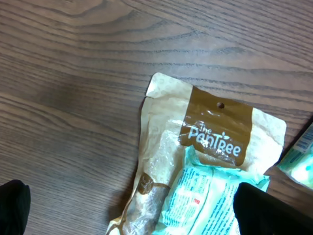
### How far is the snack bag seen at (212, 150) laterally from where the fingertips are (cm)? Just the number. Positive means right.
8.3

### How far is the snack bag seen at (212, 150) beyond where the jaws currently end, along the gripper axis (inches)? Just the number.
4.0

